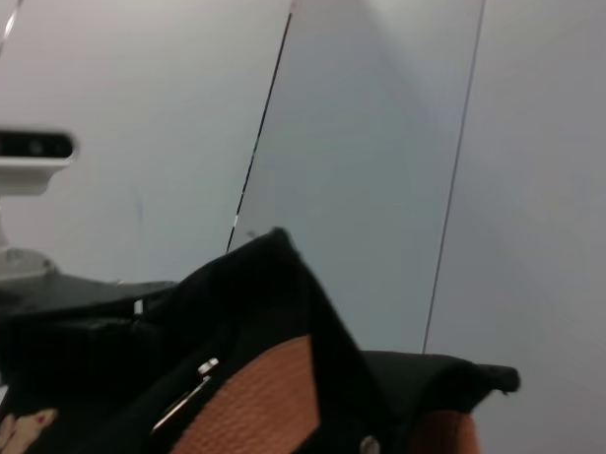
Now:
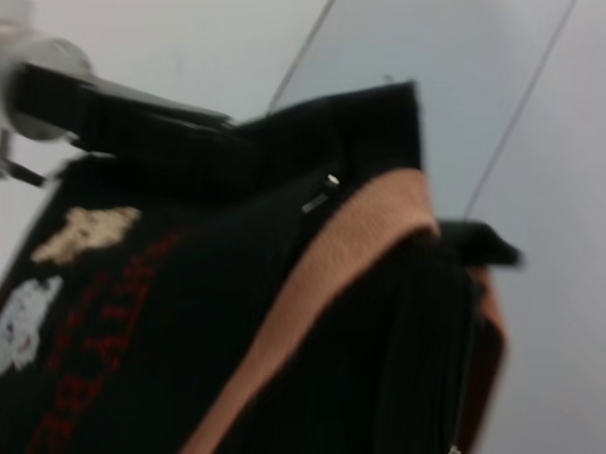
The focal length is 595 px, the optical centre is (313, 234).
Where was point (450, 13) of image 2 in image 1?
[375, 102]
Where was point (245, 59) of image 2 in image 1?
[204, 191]
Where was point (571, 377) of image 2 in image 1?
[583, 419]
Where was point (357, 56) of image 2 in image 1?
[304, 161]
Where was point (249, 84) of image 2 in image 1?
[214, 211]
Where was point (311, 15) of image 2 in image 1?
[255, 134]
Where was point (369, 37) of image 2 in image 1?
[310, 141]
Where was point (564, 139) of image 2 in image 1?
[507, 190]
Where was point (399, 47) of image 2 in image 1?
[339, 144]
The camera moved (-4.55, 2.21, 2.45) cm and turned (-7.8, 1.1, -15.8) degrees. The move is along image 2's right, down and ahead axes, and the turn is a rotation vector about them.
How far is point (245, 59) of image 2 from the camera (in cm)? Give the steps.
Same point in image 1: (204, 191)
Lens distortion: small
Without the rotation = (204, 191) rotated by (7.8, -1.1, 15.8) degrees = (217, 78)
Shift in x = 217 − 245 = -28 px
Pixels from centre = 217 − 313 = -96 px
Depth = (focal length × move right − pixels from centre × move ahead) / shift = (595 × (-4.55) − (-96) × 2.45) / (-28) = (-2707.25 − (-235.2)) / (-28) = -2472.05 / (-28) = 88.3 cm
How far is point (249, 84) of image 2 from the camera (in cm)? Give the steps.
Same point in image 1: (214, 211)
Lens distortion: small
Without the rotation = (214, 211) rotated by (7.8, -1.1, 15.8) degrees = (222, 101)
Shift in x = 222 − 249 = -27 px
Pixels from centre = 222 − 313 = -91 px
Depth = (focal length × move right − pixels from centre × move ahead) / shift = (595 × (-4.55) − (-91) × 2.45) / (-27) = (-2707.25 − (-222.95)) / (-27) = -2484.3 / (-27) = 92.0 cm
